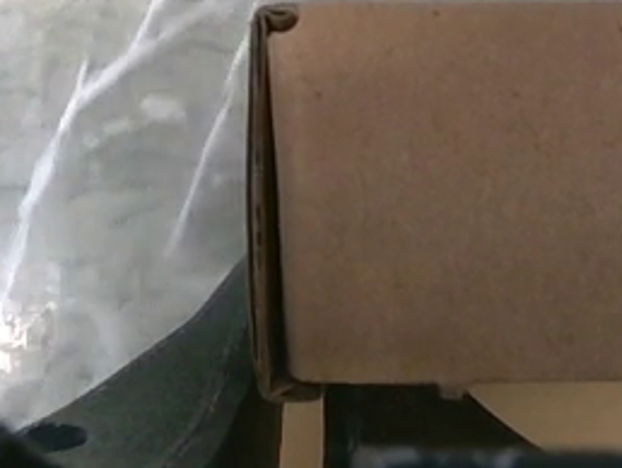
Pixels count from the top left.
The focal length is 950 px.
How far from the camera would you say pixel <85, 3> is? 19.1 cm
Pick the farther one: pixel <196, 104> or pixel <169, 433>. pixel <196, 104>
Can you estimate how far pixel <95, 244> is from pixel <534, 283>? 13.1 cm
